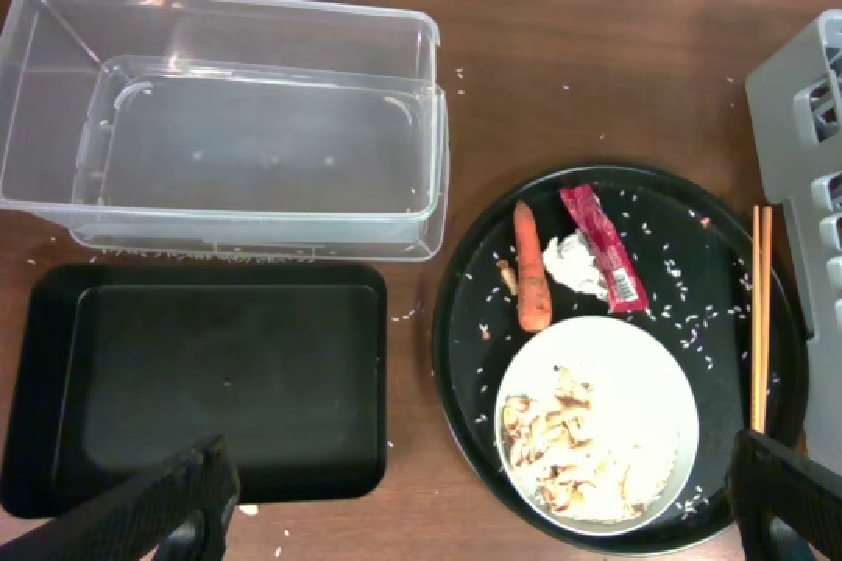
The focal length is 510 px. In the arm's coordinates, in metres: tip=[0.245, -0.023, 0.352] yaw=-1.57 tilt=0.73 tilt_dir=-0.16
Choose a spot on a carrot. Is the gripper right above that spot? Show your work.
Carrot: pixel (535, 293)
Spot straight below the gripper: (422, 425)
Offset right in the image: about 0.095 m
Offset up in the image: about 0.116 m
Image right, in the arm's axes = (cos(yaw), sin(yaw)) = (cos(-1.57), sin(-1.57)) = (0.001, -1.000)
Image up, in the arm's axes = (-sin(yaw), cos(yaw)) = (1.000, 0.001)
Move = offset right * image right + offset up * image up = 0.095 * (0.001, -1.000) + 0.116 * (1.000, 0.001) = (0.116, -0.095) m
Goal = tip + move = (0.245, -0.023) + (0.116, -0.095) = (0.361, -0.118) m
Length of the move = sqrt(0.116^2 + (-0.095)^2) = 0.150 m
Lined up (within 0.02 m)? 0.150 >= 0.02, so no
